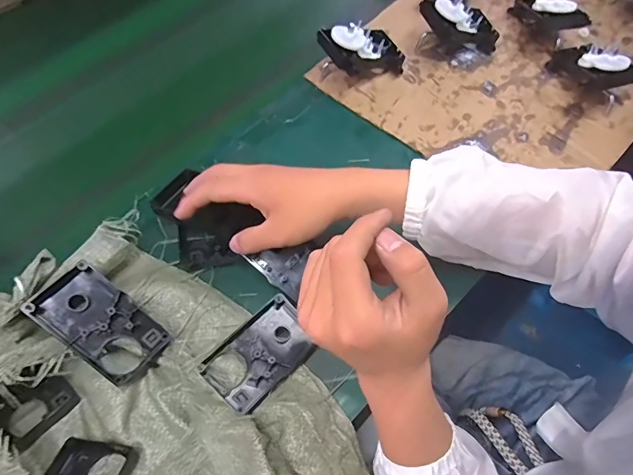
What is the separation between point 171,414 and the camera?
385 millimetres

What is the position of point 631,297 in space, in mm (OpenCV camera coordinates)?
(252, 48, 304)

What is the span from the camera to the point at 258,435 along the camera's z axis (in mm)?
345

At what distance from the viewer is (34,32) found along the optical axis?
75.2cm

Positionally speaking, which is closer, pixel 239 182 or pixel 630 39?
pixel 239 182

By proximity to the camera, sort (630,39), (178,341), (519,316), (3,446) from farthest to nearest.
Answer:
(519,316) > (630,39) > (178,341) > (3,446)

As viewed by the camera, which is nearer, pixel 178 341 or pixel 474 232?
pixel 474 232

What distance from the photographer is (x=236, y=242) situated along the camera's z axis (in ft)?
1.361

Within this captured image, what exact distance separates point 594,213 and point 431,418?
21.1 cm

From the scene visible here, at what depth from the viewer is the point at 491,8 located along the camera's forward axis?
0.628m

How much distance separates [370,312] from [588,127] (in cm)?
46.2

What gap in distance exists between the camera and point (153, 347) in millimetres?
410

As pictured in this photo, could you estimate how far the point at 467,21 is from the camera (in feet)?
1.876

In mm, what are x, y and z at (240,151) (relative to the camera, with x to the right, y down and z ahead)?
(-89, -102, 543)

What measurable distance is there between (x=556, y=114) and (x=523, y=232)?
26.8 centimetres

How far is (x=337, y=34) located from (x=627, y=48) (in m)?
0.422

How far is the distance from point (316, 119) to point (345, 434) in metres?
0.373

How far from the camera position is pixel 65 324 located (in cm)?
39.7

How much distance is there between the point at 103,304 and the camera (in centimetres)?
40.8

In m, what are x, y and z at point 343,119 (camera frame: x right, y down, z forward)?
(0.037, -0.145, 0.546)

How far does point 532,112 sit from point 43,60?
75.0cm

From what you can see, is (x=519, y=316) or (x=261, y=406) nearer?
(x=261, y=406)

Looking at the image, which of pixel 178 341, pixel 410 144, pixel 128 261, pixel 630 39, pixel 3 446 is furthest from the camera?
pixel 630 39
